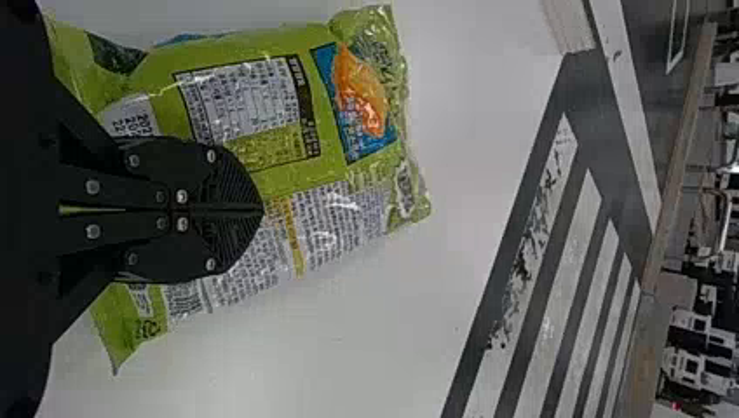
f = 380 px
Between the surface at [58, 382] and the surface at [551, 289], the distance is 3.010 m.
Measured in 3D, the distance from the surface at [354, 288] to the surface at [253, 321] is 0.095 m.
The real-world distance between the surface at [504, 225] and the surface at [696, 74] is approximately 7.606 m.
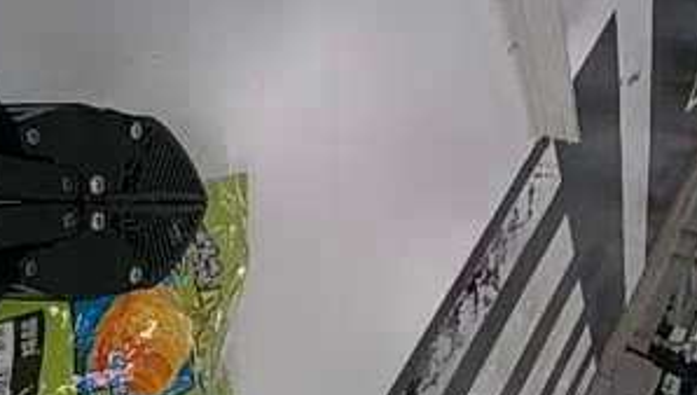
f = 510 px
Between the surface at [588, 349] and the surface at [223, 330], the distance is 5.313 m.
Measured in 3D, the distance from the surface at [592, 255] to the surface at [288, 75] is 4.158 m.
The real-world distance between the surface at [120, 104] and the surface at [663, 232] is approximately 6.936 m.
